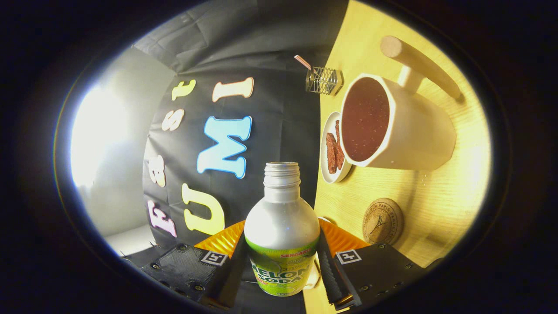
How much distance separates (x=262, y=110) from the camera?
2.109 feet

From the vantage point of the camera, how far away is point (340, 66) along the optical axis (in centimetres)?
30.3

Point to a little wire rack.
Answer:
(322, 80)

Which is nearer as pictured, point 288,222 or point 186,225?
point 288,222

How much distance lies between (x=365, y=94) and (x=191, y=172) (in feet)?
2.564

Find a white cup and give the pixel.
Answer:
(409,131)

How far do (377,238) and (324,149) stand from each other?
284 mm

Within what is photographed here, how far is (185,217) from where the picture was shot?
0.610 m

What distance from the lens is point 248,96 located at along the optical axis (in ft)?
2.165

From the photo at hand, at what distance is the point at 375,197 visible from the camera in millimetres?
169

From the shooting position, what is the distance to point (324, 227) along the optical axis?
113 millimetres

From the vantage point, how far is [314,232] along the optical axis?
0.095 m

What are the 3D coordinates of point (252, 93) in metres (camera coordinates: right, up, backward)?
(-0.162, 0.420, -0.660)

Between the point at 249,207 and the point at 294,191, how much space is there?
21.87 inches

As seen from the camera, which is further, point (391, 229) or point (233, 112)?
point (233, 112)

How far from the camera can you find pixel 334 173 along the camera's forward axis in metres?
0.308

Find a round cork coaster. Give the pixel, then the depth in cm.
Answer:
[382, 221], 13.6 cm

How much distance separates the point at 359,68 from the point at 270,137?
0.482 m

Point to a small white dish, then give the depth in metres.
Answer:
[325,157], 0.358 metres

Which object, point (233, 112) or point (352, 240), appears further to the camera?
point (233, 112)

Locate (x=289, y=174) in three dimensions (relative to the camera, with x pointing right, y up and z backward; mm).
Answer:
(4, -9, -100)

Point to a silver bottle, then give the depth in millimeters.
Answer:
[281, 218], 92 millimeters

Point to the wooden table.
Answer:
[440, 205]
